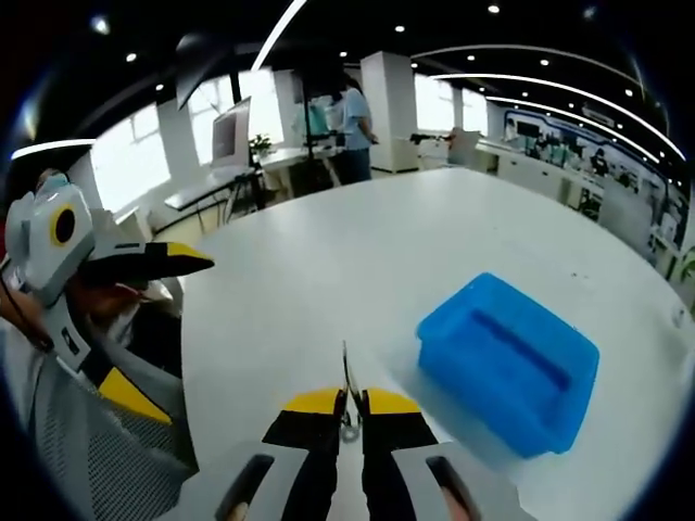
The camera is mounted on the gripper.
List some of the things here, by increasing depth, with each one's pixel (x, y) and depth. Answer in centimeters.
computer monitor: [230, 130], 58.4 cm
white desk: [217, 180], 59.5 cm
white desk: [276, 164], 177.3 cm
green potted plant: [261, 144], 241.7 cm

